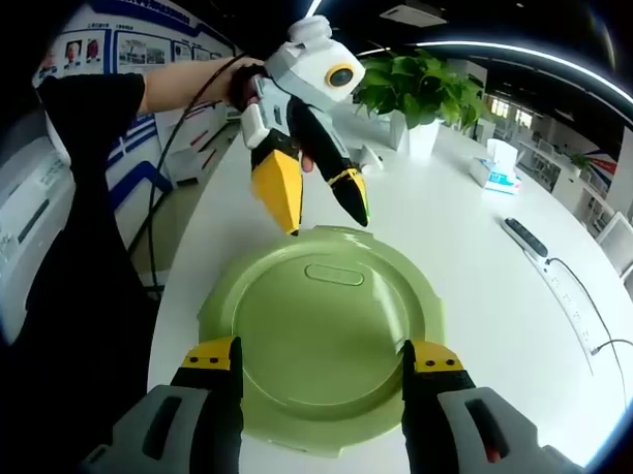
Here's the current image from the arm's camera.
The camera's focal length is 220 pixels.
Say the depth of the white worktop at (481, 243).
285mm
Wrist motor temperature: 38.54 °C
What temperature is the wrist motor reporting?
38.54 °C
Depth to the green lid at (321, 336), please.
126mm
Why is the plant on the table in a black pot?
It isn't; the pot is white.
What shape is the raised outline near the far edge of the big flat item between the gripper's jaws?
It is a small elongated shape with rounded ends.
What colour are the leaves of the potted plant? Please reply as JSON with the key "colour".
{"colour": "green"}
